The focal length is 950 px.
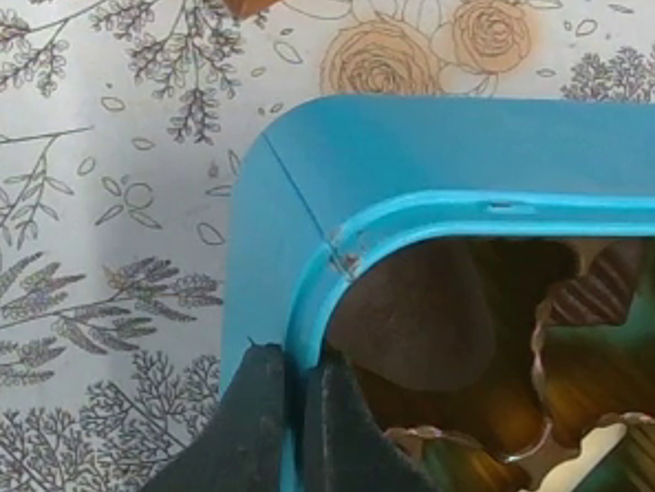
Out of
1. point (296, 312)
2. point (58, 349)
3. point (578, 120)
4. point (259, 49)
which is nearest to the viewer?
point (296, 312)

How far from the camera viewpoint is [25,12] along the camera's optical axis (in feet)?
0.931

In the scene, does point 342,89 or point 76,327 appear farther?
point 342,89

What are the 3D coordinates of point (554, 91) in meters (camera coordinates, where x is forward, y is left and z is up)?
(0.311, -0.074, 0.050)

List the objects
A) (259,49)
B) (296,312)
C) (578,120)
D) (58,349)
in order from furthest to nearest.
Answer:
(259,49)
(58,349)
(578,120)
(296,312)

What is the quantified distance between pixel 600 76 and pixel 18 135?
7.35 inches

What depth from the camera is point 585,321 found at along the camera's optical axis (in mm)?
203

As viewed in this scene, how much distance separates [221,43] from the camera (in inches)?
11.54

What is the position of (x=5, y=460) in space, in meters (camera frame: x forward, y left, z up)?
(0.265, 0.091, -0.060)

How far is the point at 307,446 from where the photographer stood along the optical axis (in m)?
0.107

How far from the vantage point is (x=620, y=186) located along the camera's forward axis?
0.149 m

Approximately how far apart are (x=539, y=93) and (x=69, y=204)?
0.501 feet

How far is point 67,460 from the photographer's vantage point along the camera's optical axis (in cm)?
26.8

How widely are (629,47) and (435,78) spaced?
0.227 ft

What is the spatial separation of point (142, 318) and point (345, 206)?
152 millimetres

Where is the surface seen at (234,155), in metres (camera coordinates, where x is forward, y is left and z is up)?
(0.289, 0.028, 0.028)

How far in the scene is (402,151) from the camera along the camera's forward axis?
0.157m

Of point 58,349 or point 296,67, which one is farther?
point 296,67

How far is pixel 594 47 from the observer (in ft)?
1.036

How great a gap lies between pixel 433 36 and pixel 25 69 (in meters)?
0.127

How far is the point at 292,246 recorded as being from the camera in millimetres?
147

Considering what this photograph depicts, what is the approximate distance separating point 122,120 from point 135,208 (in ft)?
0.089

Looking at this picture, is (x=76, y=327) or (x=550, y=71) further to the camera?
(x=550, y=71)
